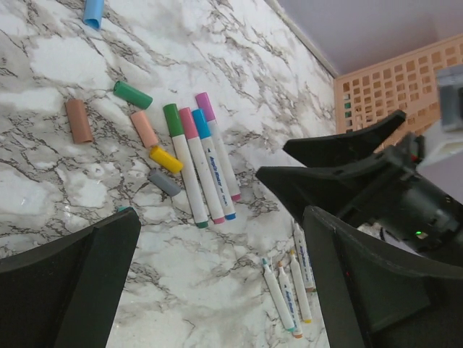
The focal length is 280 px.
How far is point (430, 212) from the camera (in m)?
0.225
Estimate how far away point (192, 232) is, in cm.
27.6
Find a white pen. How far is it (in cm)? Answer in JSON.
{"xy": [272, 284], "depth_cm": 35.3}
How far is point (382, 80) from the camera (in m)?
0.572
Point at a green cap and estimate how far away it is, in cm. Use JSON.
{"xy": [171, 112], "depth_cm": 26.4}
